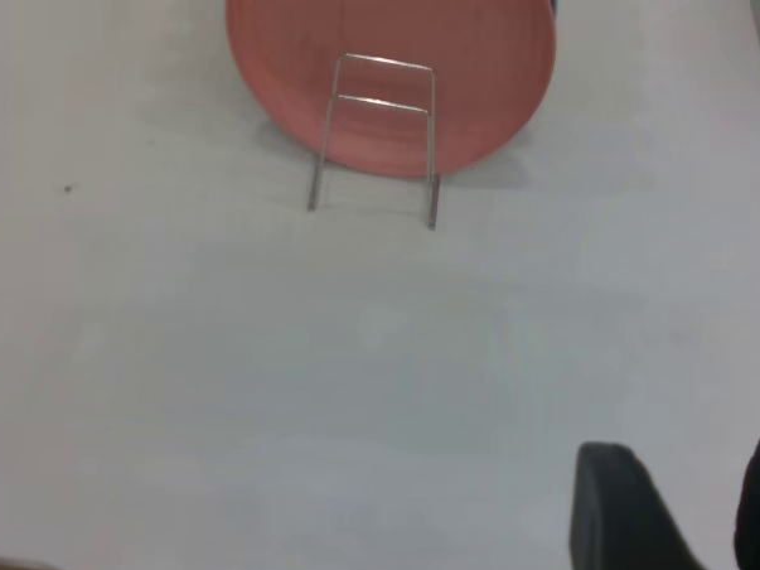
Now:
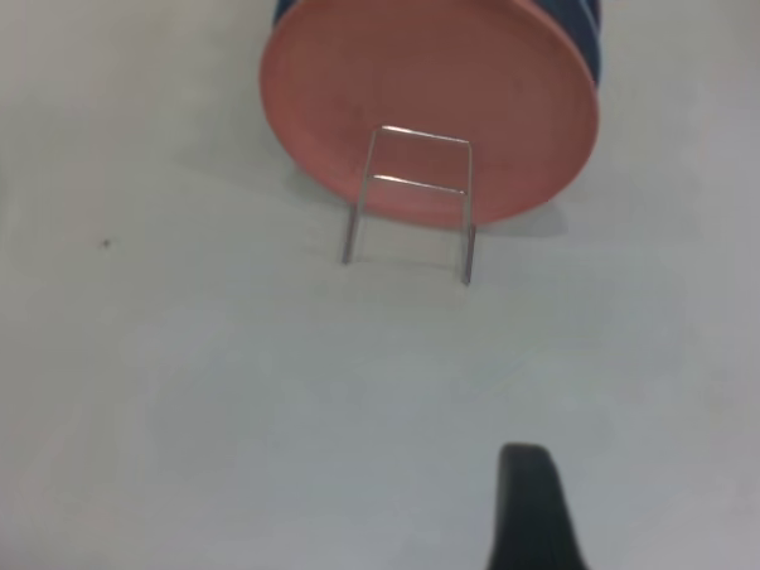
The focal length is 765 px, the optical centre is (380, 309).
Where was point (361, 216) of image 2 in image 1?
[325, 164]
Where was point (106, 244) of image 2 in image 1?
[68, 190]
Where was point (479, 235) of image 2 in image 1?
[443, 184]
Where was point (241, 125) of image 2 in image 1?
[207, 86]
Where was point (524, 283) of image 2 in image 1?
[488, 228]
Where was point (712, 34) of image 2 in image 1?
[658, 17]
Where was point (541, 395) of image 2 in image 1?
[506, 329]
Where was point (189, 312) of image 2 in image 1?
[152, 252]
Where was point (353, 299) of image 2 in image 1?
[319, 242]
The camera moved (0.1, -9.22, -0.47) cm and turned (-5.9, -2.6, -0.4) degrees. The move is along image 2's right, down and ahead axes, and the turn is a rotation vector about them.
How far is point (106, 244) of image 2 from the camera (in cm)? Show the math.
Same point in image 1: (68, 190)
Lens distortion: small
Corrected for the turn = (68, 190) rotated by (5.9, 2.6, 0.4) degrees = (103, 108)
Parallax in y = 108 − 244 = -136 px
Pixels from centre = 108 − 309 = -201 px
Depth = (focal length × move down − pixels from centre × move ahead) ÷ parallax = (765 × (-9.22) − (-201) × (-0.47)) ÷ (-136) = (-7053.3 − 94.47) ÷ (-136) = -7147.77 ÷ (-136) = 52.6 cm
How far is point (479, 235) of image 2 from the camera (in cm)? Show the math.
Same point in image 1: (443, 184)
Lens distortion: small
Corrected for the turn = (443, 184) rotated by (5.9, 2.6, 0.4) degrees = (481, 101)
Parallax in y = 101 − 235 = -134 px
Pixels from centre = 101 − 309 = -208 px
Depth = (focal length × move down − pixels from centre × move ahead) ÷ parallax = (765 × (-9.22) − (-208) × (-0.47)) ÷ (-134) = (-7053.3 − 97.76) ÷ (-134) = -7151.06 ÷ (-134) = 53.4 cm
